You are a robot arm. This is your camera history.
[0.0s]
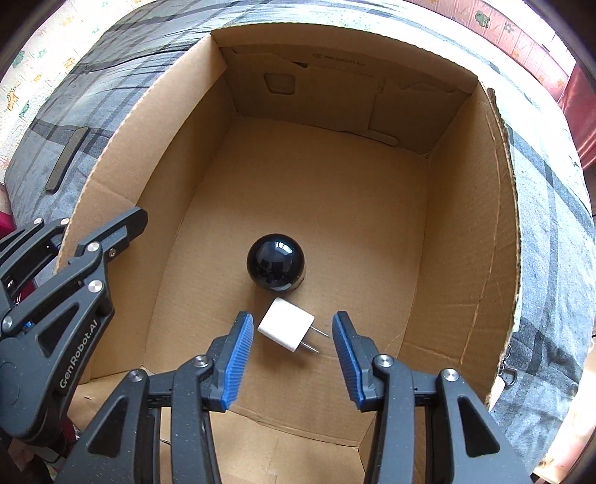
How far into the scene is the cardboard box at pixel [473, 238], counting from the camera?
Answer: 0.096 m.
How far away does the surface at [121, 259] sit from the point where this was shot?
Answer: 0.124 m.
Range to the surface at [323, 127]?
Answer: 0.198 m.
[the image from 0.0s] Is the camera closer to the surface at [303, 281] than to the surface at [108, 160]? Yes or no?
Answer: No.
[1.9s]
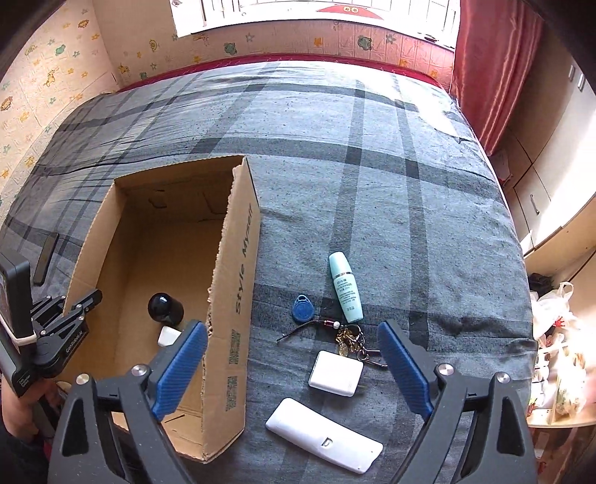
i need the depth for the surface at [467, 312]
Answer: 0.243 m.
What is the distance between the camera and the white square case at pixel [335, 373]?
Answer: 0.216 m.
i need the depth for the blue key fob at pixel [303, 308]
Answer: 0.266 m.
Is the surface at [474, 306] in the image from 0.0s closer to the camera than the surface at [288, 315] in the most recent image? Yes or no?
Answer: Yes.
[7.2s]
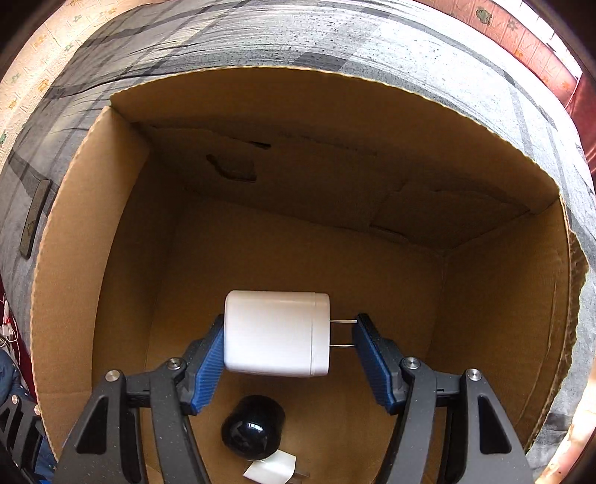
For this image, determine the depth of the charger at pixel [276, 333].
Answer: 0.098 m.
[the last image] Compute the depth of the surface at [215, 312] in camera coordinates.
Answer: 0.151 m.
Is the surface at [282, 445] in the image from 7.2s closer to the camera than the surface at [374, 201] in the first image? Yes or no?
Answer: Yes.
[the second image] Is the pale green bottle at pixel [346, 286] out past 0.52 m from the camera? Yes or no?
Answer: No.
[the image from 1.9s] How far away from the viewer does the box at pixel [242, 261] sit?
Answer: 0.230 m.
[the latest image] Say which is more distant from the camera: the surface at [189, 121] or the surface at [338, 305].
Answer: The surface at [338, 305].
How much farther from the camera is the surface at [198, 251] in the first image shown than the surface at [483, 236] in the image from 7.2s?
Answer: 0.082 m.
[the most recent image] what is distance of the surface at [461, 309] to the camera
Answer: 0.112 m.
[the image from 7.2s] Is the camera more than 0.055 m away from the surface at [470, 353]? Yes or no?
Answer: Yes.
